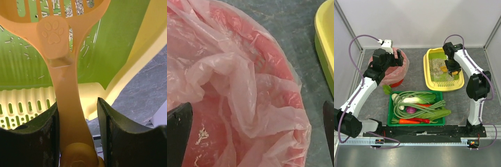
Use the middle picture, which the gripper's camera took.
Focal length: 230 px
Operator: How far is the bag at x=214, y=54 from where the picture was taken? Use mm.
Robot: The depth is 214 millimeters.
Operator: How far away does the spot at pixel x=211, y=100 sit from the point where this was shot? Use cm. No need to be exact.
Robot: 35 centimeters.
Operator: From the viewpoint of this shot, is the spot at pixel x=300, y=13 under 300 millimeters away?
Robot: no
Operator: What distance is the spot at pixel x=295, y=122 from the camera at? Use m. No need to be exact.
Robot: Around 0.19 meters.
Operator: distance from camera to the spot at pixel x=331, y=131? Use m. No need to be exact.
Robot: It's 0.13 meters away.
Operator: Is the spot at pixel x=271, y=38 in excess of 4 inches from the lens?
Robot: yes
